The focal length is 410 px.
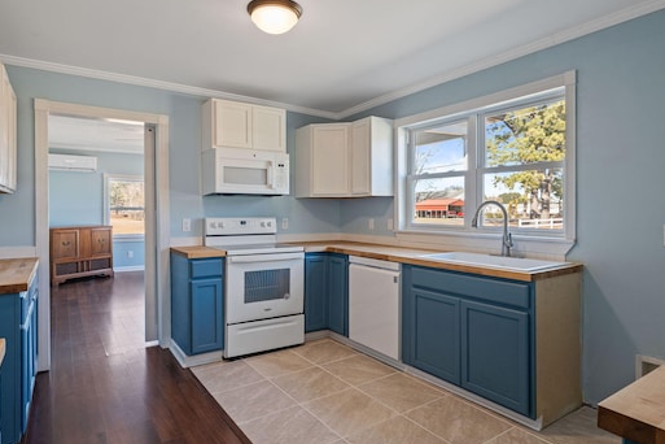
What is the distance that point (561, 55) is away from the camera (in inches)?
105

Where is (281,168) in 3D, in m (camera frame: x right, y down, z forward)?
(-0.48, -0.50, 3.77)

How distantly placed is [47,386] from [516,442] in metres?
2.95

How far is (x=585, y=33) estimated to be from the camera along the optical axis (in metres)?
2.55

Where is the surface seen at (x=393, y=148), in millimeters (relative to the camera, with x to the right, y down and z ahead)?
(569, -697, 3895)

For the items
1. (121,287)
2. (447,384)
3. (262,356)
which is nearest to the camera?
(447,384)

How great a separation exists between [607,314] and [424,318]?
105 centimetres

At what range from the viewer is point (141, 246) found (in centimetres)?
779

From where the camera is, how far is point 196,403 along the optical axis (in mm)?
2545

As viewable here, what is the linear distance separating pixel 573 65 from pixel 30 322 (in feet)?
11.8

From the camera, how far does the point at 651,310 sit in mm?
2329

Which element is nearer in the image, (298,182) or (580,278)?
(580,278)

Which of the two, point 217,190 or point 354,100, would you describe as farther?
point 354,100

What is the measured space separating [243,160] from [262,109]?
1.73ft

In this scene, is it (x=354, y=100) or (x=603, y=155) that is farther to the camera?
(x=354, y=100)

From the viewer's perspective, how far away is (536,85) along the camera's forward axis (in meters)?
2.79

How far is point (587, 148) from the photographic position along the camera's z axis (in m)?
2.57

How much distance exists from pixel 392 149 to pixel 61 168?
5.99 metres

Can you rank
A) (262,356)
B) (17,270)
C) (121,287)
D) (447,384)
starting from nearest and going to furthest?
(17,270) → (447,384) → (262,356) → (121,287)

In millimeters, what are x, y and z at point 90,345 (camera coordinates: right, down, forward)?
(-2155, 1098, 3495)

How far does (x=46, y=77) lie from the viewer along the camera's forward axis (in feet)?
9.70

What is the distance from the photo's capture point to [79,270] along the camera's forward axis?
6518 mm

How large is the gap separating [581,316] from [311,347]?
2.03m
